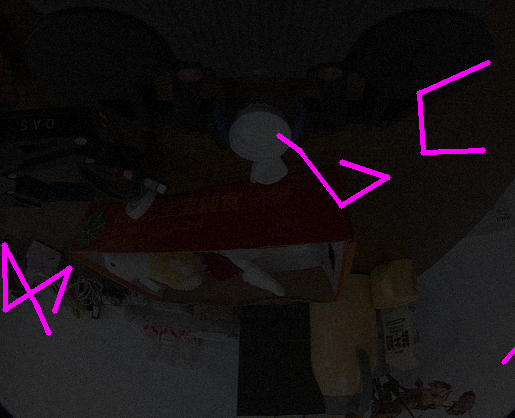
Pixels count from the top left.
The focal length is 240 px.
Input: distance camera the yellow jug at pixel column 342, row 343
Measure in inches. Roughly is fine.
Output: 14 inches
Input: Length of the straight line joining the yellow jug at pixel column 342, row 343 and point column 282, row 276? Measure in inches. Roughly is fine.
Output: 7 inches
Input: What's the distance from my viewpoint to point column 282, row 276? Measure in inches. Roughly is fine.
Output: 15 inches
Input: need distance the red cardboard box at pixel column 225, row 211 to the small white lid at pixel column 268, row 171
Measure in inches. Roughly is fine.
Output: 2 inches
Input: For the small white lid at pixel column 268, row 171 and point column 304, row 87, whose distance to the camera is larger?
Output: the small white lid at pixel column 268, row 171
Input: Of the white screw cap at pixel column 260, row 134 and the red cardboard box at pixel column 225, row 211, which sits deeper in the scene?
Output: the red cardboard box
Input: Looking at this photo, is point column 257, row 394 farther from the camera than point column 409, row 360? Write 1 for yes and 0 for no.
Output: 1
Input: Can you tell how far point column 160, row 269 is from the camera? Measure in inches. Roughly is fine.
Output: 10 inches
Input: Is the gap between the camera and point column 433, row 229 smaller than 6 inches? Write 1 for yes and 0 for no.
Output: 0
